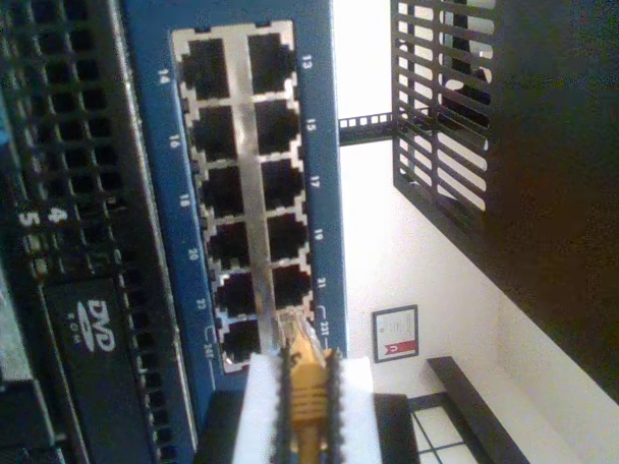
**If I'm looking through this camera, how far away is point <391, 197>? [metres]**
3.555 m

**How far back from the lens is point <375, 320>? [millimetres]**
3934 mm

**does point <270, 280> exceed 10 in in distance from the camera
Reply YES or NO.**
NO

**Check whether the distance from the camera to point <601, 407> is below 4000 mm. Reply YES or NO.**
YES

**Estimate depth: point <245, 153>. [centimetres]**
14.0 cm

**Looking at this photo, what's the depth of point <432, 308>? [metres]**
3.974 m

